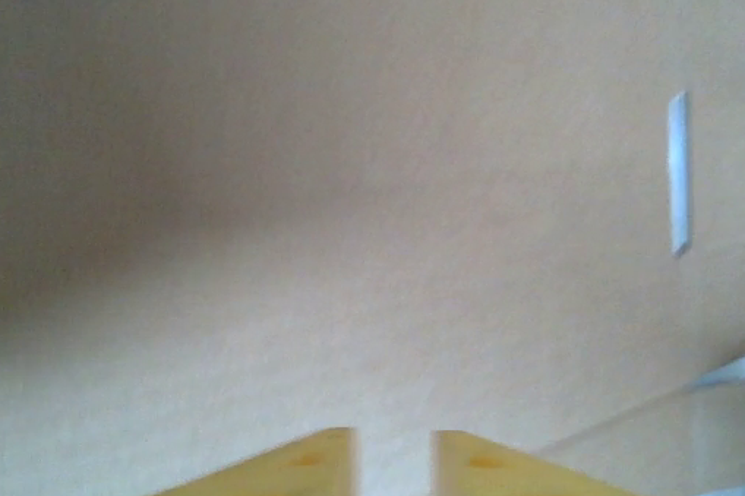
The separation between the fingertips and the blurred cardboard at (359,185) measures 0.07 metres.
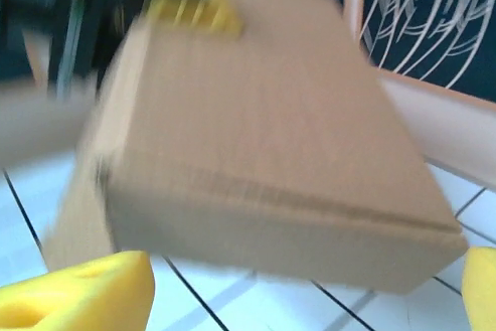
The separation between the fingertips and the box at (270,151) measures 0.08 metres.
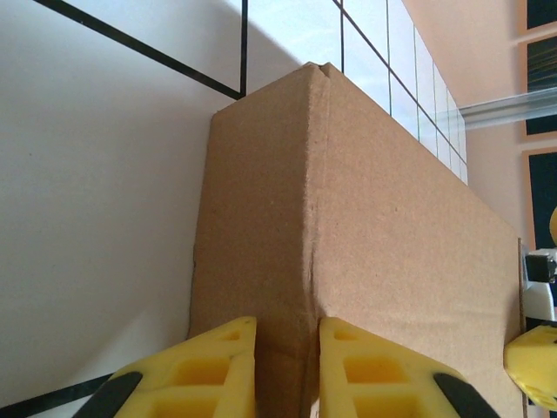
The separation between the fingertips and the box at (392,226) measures 0.06 metres.
